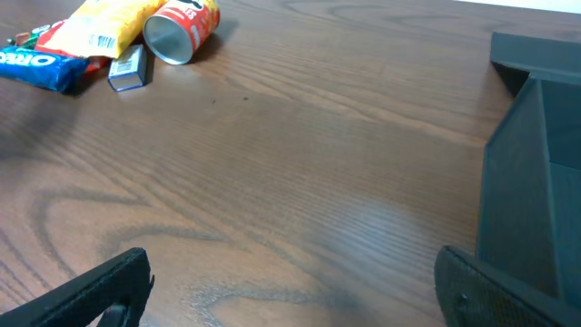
How far does the TCP still need to travel forward to reach the level of the yellow packet? Reply in plain English. 0.328 meters ahead.
how far sideways is the yellow packet from the tool tip
Reply in plain English. I'd say 0.238 meters to the left.
Relative to my fingertips, how far to the side is the can at [182, 24]? Reply in plain English. Roughly 0.134 meters to the left for the can at [182, 24].
How far in the gripper's pointing direction does the can at [182, 24] lie beyond the fingertips? Reply in plain English. Around 0.335 meters forward.
